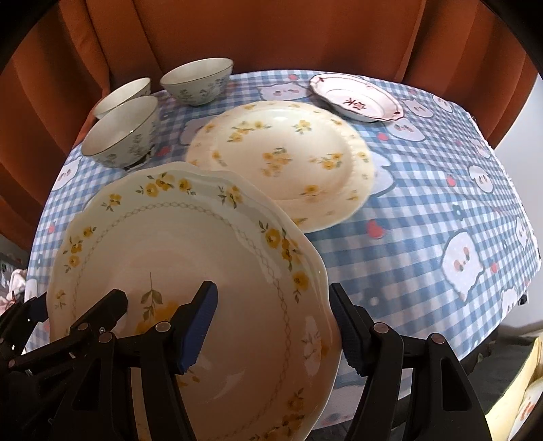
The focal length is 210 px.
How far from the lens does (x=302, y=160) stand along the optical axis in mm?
230

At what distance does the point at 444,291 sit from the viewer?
168 mm

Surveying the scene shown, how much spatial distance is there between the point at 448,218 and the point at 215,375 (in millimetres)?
315

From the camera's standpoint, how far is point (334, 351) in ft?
0.259

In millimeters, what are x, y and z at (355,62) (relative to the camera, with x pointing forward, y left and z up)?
(342, -205, 405)

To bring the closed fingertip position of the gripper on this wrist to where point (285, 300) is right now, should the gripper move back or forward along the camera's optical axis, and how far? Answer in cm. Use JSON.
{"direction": "back", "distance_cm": 2.6}

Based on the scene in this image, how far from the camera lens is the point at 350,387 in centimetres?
13.6

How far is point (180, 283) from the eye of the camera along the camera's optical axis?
4.67 inches

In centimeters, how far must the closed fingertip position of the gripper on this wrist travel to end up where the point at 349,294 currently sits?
8.5

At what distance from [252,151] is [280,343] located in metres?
0.208

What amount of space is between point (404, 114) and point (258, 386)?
49.2cm

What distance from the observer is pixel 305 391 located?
7.8 cm

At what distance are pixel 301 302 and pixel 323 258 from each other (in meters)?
0.097

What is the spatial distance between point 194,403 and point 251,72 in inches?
21.22

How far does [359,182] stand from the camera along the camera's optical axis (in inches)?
7.31

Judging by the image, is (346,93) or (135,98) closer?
(135,98)

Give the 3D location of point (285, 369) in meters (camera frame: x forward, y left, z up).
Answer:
(0.092, -0.008, -0.072)

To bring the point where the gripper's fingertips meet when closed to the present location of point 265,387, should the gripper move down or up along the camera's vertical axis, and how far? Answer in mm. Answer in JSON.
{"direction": "down", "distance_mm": 48}

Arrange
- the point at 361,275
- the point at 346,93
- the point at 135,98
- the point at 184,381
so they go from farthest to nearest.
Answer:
1. the point at 346,93
2. the point at 135,98
3. the point at 361,275
4. the point at 184,381

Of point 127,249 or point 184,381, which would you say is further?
point 127,249

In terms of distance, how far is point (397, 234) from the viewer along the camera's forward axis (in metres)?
0.198

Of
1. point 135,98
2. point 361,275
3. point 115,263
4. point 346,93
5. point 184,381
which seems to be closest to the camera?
point 184,381

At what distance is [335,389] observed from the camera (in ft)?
0.445

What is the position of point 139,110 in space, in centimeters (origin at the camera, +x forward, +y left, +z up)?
(22.0, 18.7, 17.6)

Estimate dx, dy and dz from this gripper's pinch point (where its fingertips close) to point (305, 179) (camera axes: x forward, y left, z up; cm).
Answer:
(8.8, -3.8, 9.4)

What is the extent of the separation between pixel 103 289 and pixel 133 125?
24.5cm

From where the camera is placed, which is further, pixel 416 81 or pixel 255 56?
pixel 416 81
